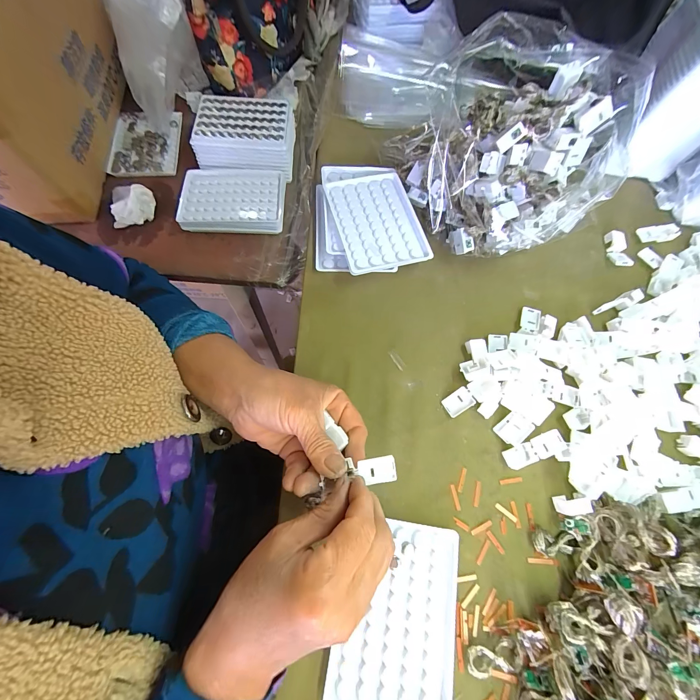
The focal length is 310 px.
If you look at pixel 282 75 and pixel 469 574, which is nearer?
pixel 469 574

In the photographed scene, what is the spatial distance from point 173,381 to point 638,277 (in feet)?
1.729

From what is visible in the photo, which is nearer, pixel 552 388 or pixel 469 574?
pixel 469 574

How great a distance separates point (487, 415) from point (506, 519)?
0.303 ft

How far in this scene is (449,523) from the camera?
0.278 meters

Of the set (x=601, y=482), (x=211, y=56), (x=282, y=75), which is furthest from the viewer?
(x=282, y=75)

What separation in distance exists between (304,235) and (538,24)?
12.17 inches

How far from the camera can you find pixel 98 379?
8.37 inches

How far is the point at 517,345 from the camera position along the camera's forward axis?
1.076 ft

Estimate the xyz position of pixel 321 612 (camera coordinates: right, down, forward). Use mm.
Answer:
(-14, 126, 151)

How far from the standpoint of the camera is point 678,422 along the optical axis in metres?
0.317

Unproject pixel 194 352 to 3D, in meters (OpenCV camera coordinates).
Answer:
(-0.140, 0.002, 0.281)

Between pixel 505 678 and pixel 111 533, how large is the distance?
31.0cm

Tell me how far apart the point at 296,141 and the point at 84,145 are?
0.911 ft

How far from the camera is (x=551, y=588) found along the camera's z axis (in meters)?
0.269

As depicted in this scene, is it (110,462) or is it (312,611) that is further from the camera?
(110,462)

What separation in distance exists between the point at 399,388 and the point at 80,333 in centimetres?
26.1

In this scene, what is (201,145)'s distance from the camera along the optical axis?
1.355ft

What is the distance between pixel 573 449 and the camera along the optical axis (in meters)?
0.298

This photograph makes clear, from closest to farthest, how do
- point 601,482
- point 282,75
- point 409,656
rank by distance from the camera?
point 409,656
point 601,482
point 282,75

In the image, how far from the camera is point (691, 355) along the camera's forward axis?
1.124ft

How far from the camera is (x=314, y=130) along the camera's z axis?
45.2 cm

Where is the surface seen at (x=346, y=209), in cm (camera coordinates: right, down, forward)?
(-0.4, -16.2, 36.3)
